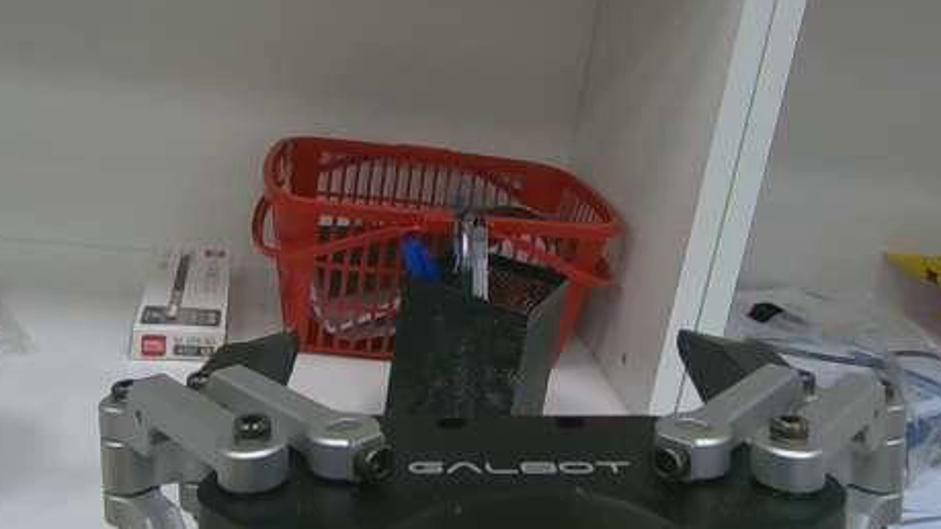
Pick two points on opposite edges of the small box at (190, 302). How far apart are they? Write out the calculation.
Physical size ≈ 5.5 cm
Edge pixels: (142, 301), (226, 304)
Apparent size = √((226 − 142)² + (304 − 301)²) = 84 px
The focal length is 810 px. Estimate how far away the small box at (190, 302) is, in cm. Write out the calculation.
Distance = focal length × physical size ÷ apparent size = 810 × 5.5 ÷ 84 = 53.0 cm
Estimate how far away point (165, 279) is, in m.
0.571
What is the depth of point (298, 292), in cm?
52.7
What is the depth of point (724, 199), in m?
0.477
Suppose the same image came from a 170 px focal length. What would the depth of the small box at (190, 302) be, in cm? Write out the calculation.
Distance = focal length × physical size ÷ apparent size = 170 × 5.5 ÷ 84 = 11.1 cm
